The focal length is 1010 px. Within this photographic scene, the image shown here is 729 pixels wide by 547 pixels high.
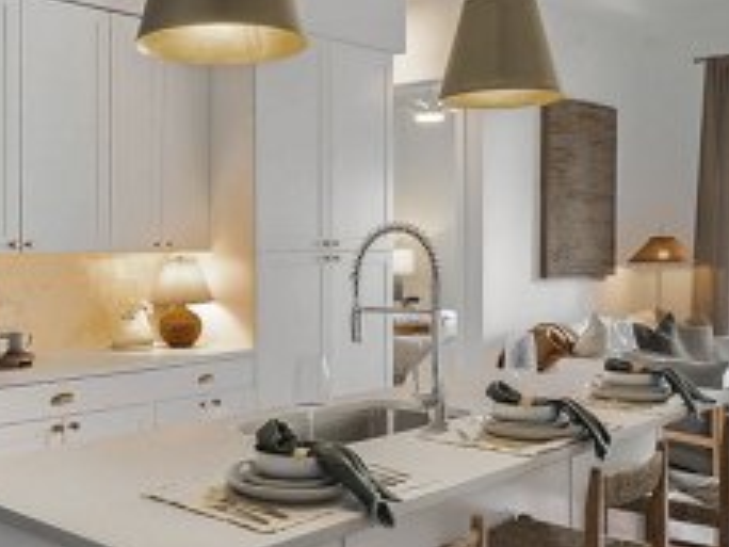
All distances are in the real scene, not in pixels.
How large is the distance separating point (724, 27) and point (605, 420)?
581 centimetres

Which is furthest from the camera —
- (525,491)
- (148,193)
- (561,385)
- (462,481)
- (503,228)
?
(503,228)

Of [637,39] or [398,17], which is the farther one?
[637,39]

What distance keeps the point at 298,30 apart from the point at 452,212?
491 cm

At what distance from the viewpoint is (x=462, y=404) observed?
10.2ft

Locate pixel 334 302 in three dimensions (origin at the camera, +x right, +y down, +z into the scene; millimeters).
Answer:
(-163, 142, 5006)

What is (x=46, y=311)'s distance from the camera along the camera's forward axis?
4330mm

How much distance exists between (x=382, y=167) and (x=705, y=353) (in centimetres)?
296

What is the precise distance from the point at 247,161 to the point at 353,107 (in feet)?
2.53

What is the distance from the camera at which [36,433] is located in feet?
11.9

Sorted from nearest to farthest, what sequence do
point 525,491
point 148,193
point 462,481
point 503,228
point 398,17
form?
1. point 462,481
2. point 525,491
3. point 148,193
4. point 398,17
5. point 503,228

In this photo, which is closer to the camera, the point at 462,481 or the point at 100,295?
the point at 462,481

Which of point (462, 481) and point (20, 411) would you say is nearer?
point (462, 481)

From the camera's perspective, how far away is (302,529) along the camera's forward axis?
5.79 feet

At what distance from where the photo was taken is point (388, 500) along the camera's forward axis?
192 centimetres

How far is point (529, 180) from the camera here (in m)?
7.36

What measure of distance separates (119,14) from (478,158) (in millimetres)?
3183

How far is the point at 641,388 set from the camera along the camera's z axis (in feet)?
10.3

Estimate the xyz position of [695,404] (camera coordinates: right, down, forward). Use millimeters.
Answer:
(942, 379, 3048)

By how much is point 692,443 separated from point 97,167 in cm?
261

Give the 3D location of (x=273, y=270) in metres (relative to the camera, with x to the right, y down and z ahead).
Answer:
(-0.43, -0.01, 4.66)

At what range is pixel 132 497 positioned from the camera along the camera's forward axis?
6.35ft

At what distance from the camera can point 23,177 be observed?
3929mm
